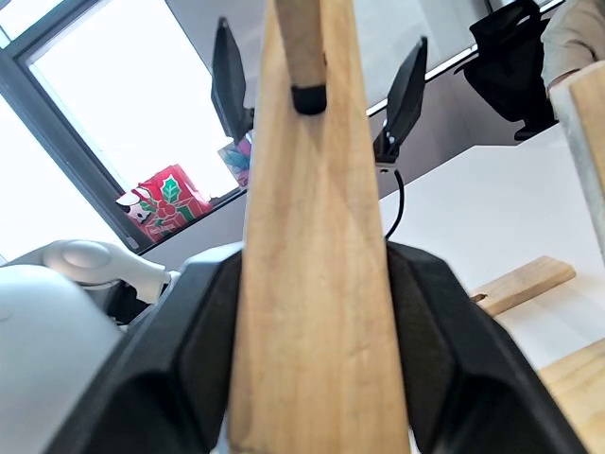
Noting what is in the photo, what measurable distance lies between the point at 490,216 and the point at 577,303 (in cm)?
25.7

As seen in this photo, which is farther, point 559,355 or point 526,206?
point 526,206

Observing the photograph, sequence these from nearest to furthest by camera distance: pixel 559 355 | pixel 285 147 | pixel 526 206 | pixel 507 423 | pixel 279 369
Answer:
pixel 507 423 < pixel 279 369 < pixel 285 147 < pixel 559 355 < pixel 526 206

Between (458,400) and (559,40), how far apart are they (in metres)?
1.167

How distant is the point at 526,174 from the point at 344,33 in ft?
2.137

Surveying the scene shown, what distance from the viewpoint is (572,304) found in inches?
11.93

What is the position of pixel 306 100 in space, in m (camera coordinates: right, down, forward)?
(0.000, -0.046, 0.095)

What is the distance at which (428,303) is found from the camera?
0.198 ft

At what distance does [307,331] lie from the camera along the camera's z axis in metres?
0.073

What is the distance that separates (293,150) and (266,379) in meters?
0.068

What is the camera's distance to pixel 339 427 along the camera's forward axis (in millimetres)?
65

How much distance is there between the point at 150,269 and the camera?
13.67 inches

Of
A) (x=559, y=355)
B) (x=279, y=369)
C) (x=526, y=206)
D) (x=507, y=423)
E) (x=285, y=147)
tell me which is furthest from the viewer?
(x=526, y=206)

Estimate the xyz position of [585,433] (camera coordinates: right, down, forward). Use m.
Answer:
(0.194, 0.134, 0.192)

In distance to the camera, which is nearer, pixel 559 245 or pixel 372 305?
pixel 372 305

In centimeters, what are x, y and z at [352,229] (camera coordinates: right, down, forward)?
(1.3, -0.3, 8.2)

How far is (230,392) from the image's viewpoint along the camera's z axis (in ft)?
0.230

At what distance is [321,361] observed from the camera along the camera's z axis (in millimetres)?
70

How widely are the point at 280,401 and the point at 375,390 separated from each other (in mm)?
22

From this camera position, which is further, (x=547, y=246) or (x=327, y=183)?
(x=547, y=246)

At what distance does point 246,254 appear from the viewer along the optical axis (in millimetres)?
82

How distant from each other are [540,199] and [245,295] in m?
0.591

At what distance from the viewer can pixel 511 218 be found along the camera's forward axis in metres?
0.485
